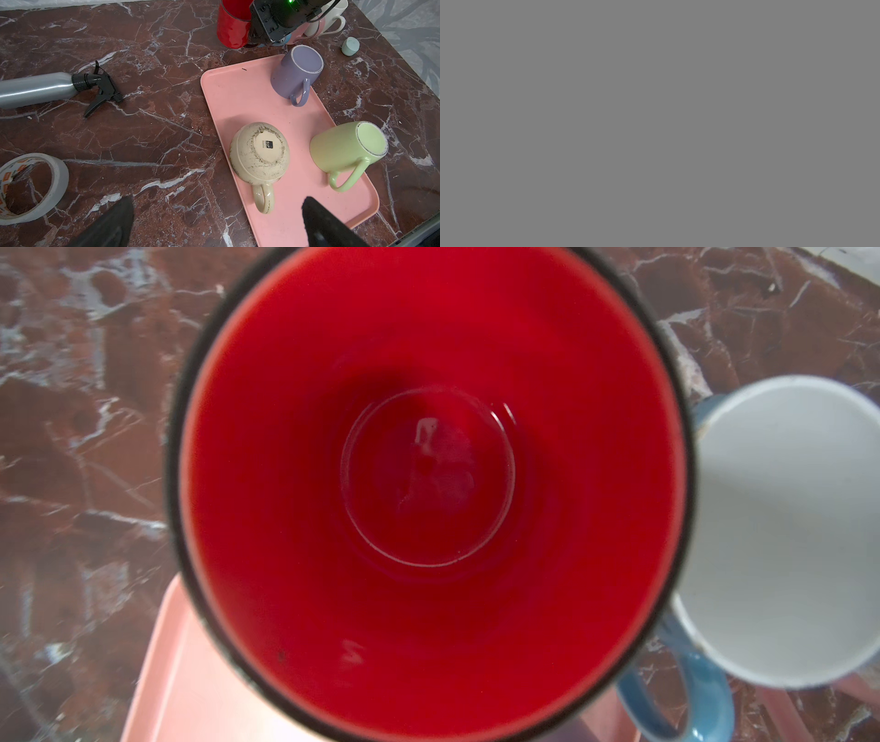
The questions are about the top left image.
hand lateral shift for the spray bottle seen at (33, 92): Left: 326 millimetres
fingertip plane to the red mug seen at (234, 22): 310 millimetres
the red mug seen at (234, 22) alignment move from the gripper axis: Right: 33 millimetres; up: 87 millimetres
